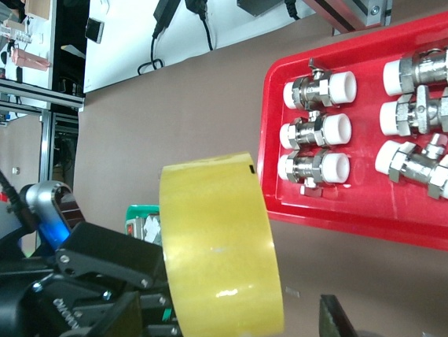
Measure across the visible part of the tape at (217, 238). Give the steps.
True size ≈ 4.6 cm
Edge pixels: (166, 264), (273, 245)
Size in pixels = √((273 - 166)² + (264 - 245)²) = 109 px
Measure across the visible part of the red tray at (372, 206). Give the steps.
True size ≈ 26.8 cm
Edge pixels: (380, 31), (380, 238)
Size in pixels = 238 - 31 = 207 px
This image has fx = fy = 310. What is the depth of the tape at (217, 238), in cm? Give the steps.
Depth = focal length × true size / size in pixels = 310 × 4.6 / 109 = 13.1 cm
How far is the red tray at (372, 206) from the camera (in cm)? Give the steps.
Depth = focal length × true size / size in pixels = 310 × 26.8 / 207 = 40.1 cm
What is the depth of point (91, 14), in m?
1.24
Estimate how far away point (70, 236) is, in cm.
18.9
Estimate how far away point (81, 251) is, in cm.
18.3
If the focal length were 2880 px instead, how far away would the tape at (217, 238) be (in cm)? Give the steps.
Depth = focal length × true size / size in pixels = 2880 × 4.6 / 109 = 121.5 cm
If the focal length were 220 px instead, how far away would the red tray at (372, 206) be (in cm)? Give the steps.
Depth = focal length × true size / size in pixels = 220 × 26.8 / 207 = 28.5 cm
